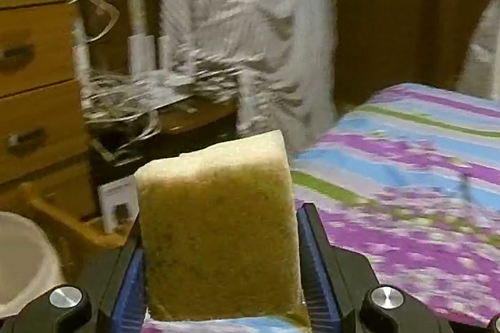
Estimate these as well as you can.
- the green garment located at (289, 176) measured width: Not found
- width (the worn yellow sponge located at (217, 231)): 4 centimetres
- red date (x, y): Not visible
